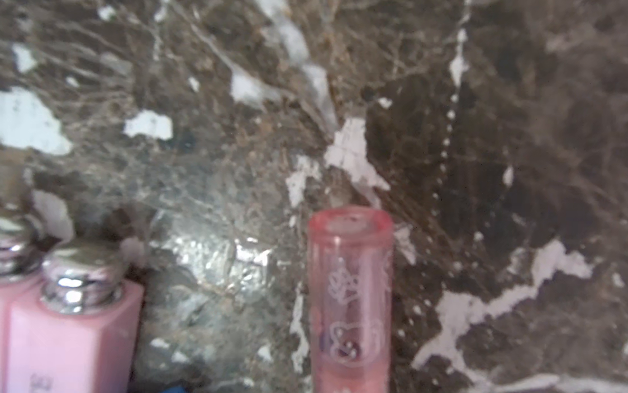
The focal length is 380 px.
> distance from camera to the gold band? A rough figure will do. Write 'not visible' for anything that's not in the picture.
not visible
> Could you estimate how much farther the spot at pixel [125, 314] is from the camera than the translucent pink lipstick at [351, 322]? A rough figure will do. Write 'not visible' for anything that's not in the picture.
In this image, the spot at pixel [125, 314] is behind the translucent pink lipstick at [351, 322] by roughly 24mm.
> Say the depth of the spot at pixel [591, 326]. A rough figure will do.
In camera coordinates, the spot at pixel [591, 326] has a depth of 92mm.
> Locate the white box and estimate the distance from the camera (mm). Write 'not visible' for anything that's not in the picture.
not visible
